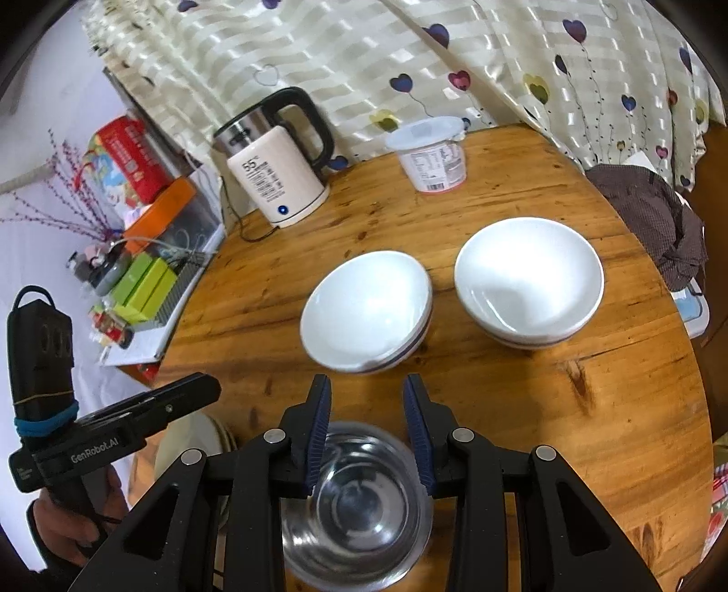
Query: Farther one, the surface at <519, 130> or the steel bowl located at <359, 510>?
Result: the surface at <519, 130>
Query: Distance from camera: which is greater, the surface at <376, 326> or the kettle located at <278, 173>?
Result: the kettle located at <278, 173>
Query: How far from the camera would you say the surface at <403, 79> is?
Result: 43.1 cm
